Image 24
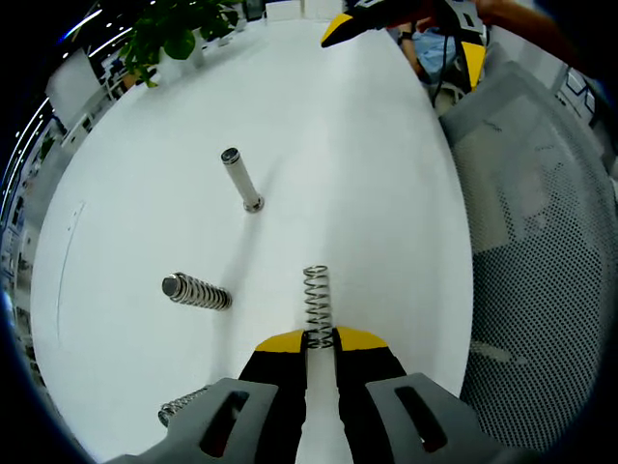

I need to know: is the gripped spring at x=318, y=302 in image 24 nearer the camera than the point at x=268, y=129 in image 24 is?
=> yes
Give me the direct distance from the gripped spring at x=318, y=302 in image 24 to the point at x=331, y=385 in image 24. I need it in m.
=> 0.060 m
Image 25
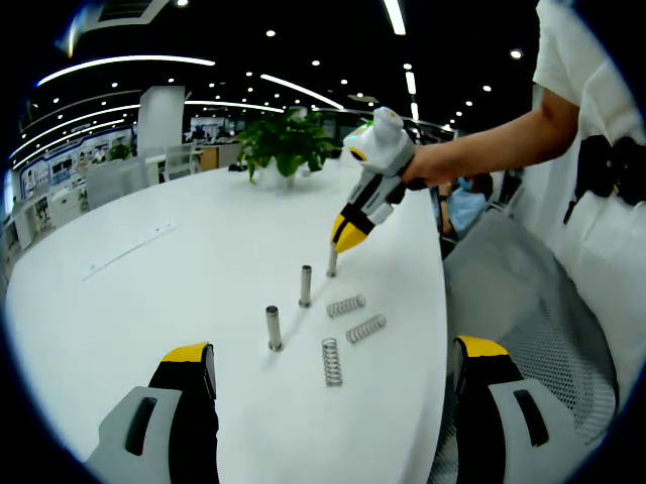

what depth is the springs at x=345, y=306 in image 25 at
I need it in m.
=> 0.272 m
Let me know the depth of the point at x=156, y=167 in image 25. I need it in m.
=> 1.880 m
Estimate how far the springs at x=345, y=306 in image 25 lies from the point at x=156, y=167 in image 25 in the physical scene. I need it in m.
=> 2.918 m
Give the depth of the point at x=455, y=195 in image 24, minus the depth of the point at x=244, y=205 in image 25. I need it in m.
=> -0.415 m
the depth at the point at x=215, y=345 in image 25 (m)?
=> 0.193 m
